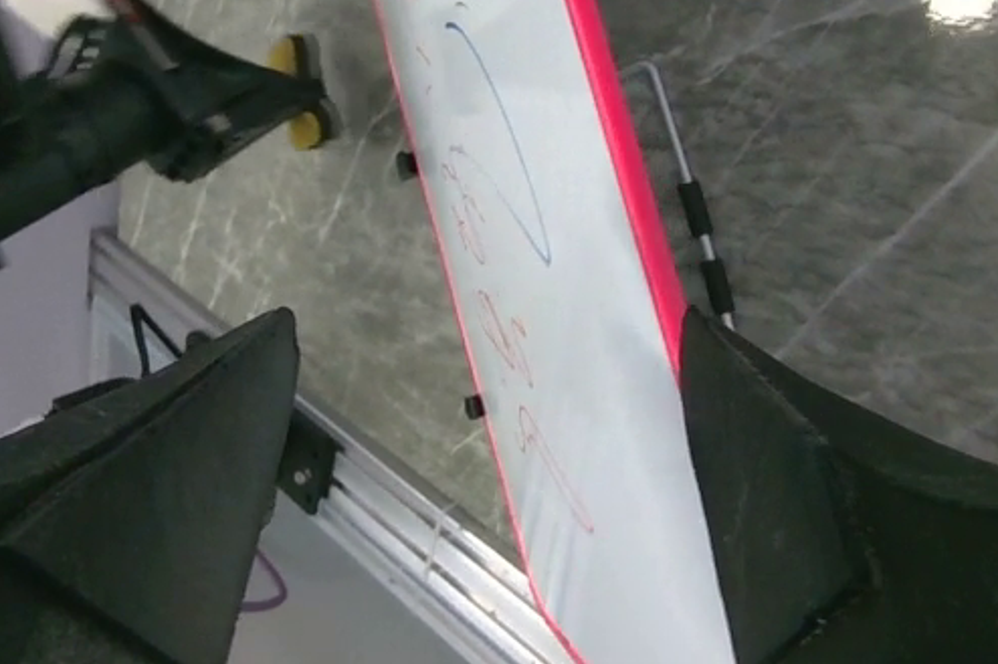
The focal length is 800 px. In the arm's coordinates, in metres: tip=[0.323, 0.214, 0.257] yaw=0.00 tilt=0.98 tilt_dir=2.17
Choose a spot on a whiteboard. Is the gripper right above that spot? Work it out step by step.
Whiteboard: pixel (558, 257)
Going straight down, the gripper lands at: (627, 287)
Gap right in the image ≈ -0.043 m
Gap up in the image ≈ -0.001 m
Image right, in the arm's axes = (cos(yaw), sin(yaw)) = (cos(0.00), sin(0.00)) = (1.000, 0.000)
Image up, in the arm's axes = (-sin(yaw), cos(yaw)) = (0.000, 1.000)
Move = gap right · image right + gap up · image up = -0.043 · (1.000, 0.000) + (-0.001) · (0.000, 1.000) = (-0.043, -0.001) m
Goal = tip + move = (0.323, 0.214) + (-0.043, -0.001) = (0.280, 0.213) m
Length of the move = √((-0.043)² + (-0.001)²) = 0.043 m
Lined up (within 0.02 m)? 0.043 ≥ 0.02, so no
